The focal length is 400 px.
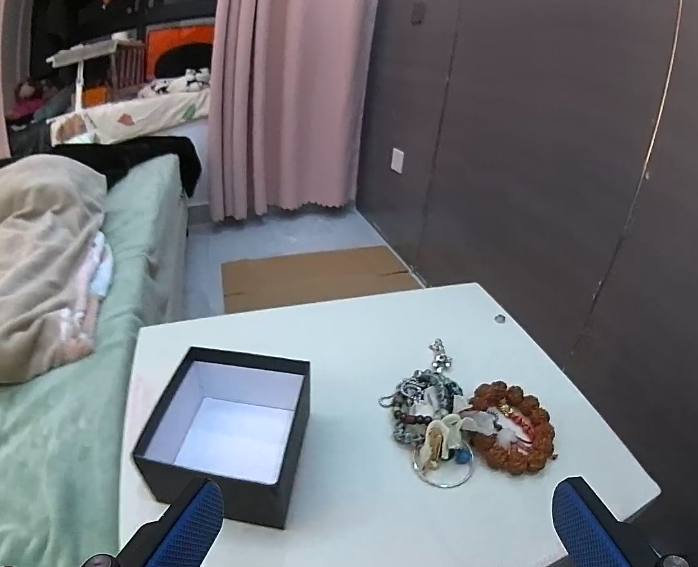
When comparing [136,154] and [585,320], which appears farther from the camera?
[136,154]

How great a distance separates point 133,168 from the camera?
1102 mm

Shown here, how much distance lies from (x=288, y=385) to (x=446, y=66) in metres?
1.182

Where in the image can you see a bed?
(9, 432)

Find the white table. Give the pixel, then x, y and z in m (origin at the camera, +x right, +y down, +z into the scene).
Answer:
(357,548), at (0.003, 0.173, 0.220)

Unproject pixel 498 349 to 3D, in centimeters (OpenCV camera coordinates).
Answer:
(16.5, 7.0, 41.2)

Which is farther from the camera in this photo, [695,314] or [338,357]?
[695,314]

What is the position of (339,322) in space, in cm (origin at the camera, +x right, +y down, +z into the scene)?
(-1.1, 4.3, 44.2)

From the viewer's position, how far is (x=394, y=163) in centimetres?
154.7

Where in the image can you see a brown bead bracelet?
[518,435]

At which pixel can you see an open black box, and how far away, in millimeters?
(228, 435), 297 millimeters

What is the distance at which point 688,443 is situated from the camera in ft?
1.492

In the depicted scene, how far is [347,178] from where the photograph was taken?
1842 mm

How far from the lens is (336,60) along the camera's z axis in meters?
1.519

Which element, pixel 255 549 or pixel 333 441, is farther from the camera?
pixel 333 441

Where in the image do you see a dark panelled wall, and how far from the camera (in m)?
[608,142], 0.621 m

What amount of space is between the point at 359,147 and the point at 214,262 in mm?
863

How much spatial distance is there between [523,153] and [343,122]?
0.994 metres

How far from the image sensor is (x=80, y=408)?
1.025 ft

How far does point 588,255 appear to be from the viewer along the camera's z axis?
2.309 ft

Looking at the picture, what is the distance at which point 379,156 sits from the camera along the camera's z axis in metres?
1.671

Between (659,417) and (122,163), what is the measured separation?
1507 mm
